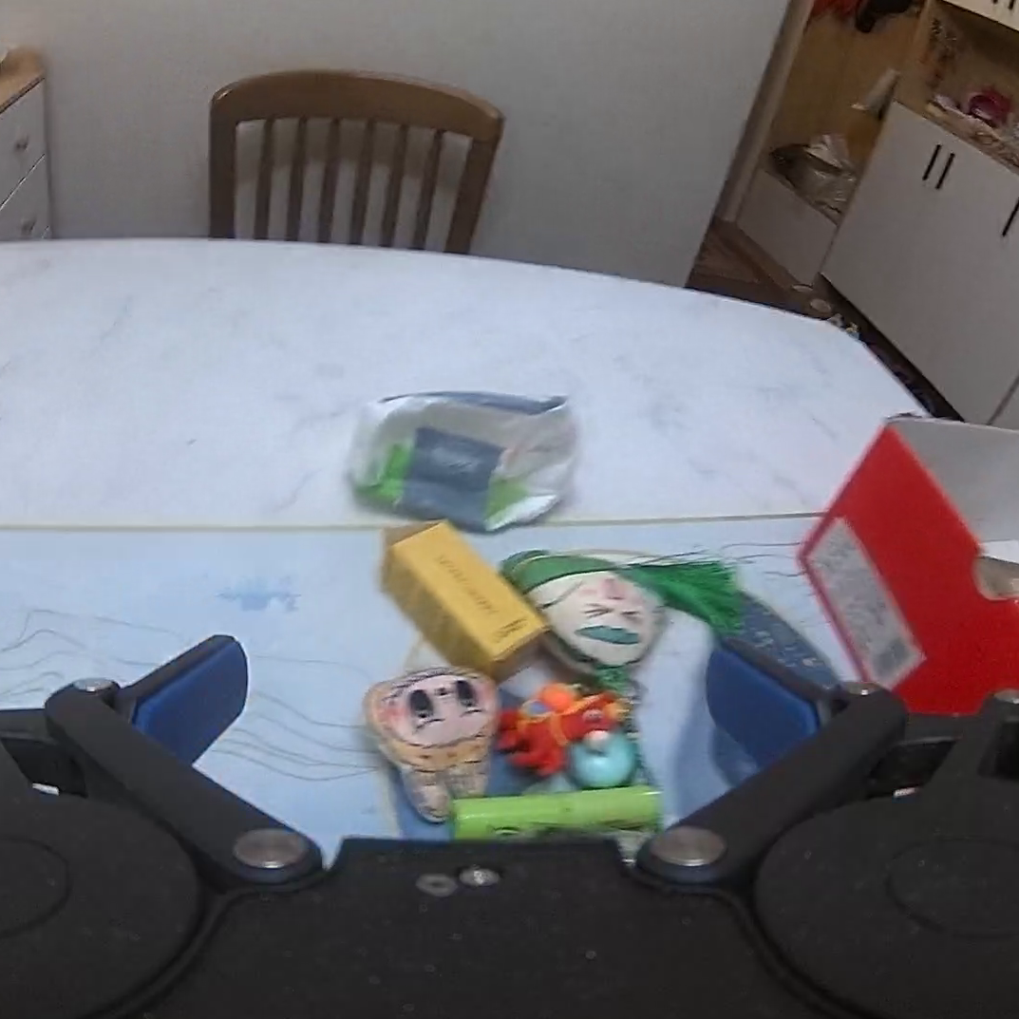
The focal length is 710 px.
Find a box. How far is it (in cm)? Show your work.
Pixel: (473, 617)
Endpoints: (420, 630), (488, 564)
Apparent size = sqrt((488 - 420)^2 + (630 - 564)^2) = 95 px
True size ≈ 4.1 cm
Depth = focal length * true size / apparent size = 710 * 4.1 / 95 = 30.6 cm
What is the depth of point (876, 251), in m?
2.217
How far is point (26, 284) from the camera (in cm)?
43.7
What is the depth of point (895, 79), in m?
2.008
